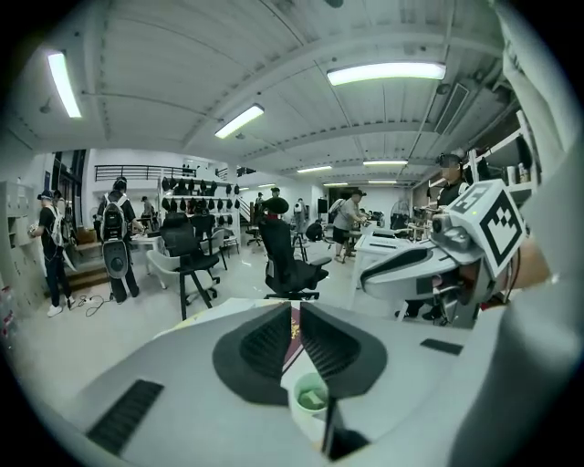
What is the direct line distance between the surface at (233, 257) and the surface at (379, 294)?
10.6 ft
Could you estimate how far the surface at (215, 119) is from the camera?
5.6 ft
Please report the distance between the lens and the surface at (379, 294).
0.4 ft
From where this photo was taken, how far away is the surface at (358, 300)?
5.3 ft
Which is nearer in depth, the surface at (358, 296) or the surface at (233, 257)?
The surface at (358, 296)
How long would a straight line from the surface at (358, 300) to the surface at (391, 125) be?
10.0 ft
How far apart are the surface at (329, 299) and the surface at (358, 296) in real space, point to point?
1.4 ft
